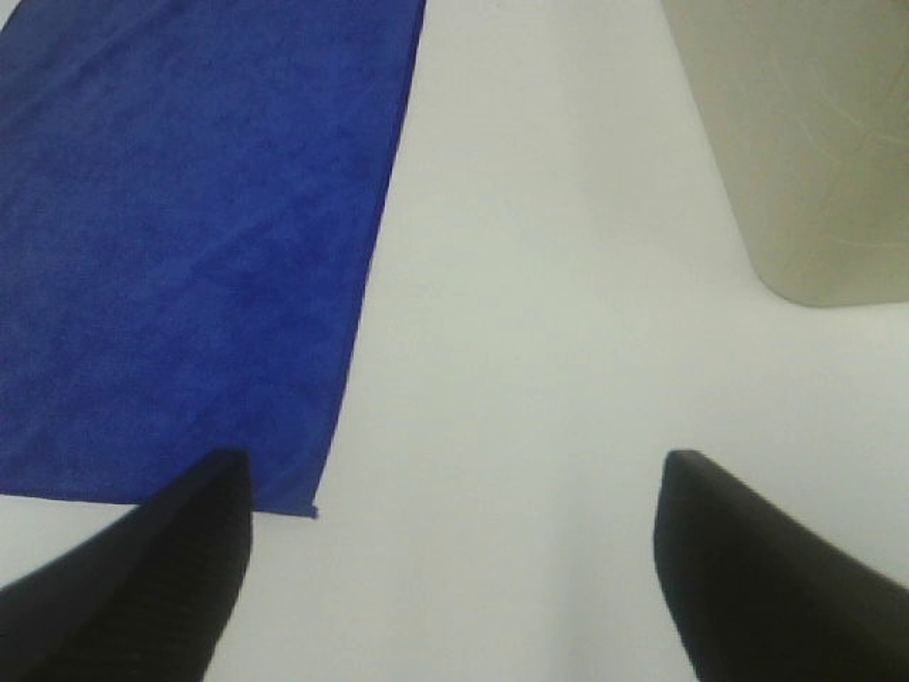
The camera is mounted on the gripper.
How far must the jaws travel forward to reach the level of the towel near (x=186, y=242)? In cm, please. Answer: 31.2
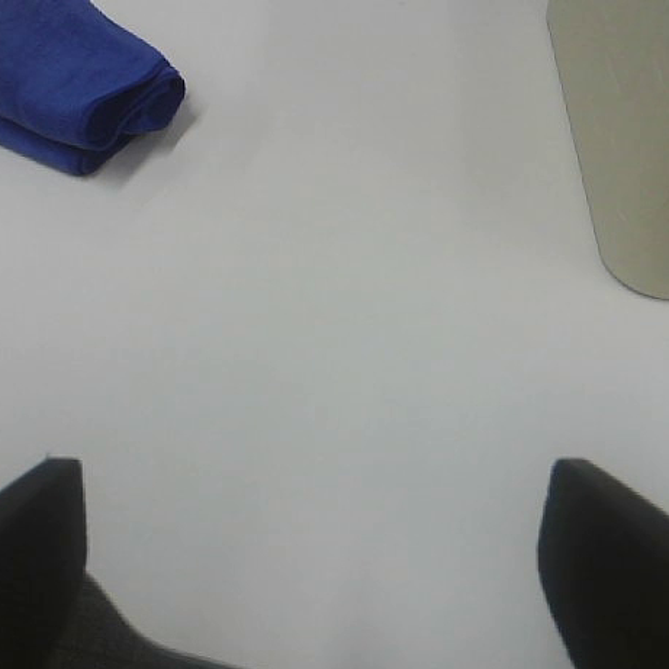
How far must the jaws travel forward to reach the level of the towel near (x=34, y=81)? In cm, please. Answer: 36.8
